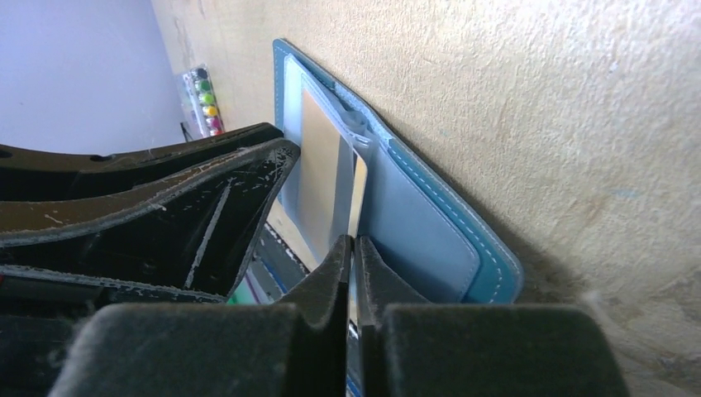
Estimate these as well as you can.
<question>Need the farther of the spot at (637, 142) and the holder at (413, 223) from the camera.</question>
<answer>The holder at (413, 223)</answer>
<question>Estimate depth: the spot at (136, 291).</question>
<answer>14.0 centimeters</answer>
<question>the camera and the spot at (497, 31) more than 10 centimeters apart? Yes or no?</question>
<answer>No</answer>
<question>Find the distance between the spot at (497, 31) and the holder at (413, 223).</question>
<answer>6.0 centimeters</answer>
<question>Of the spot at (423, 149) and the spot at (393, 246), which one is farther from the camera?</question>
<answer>The spot at (393, 246)</answer>
